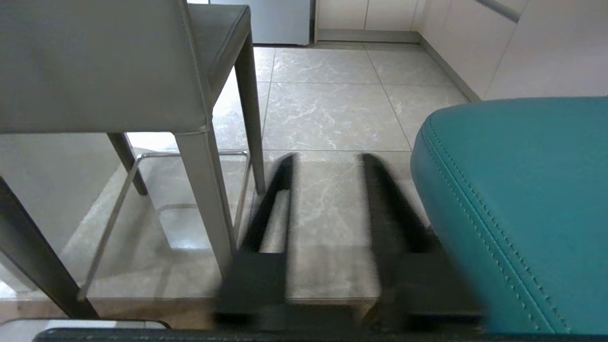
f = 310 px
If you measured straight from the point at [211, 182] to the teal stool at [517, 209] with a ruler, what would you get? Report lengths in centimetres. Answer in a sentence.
It comes to 34.7 centimetres.
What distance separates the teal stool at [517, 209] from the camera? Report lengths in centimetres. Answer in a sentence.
I'd say 17.5 centimetres.
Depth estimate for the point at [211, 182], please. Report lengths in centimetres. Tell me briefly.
Maybe 41.5 centimetres.
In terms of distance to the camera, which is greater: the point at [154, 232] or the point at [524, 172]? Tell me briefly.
The point at [154, 232].
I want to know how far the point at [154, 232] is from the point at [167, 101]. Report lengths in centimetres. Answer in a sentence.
My estimate is 67.5 centimetres.
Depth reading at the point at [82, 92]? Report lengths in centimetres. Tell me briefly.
31.3 centimetres or so.
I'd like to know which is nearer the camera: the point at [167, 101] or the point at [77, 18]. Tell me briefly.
Going with the point at [77, 18].
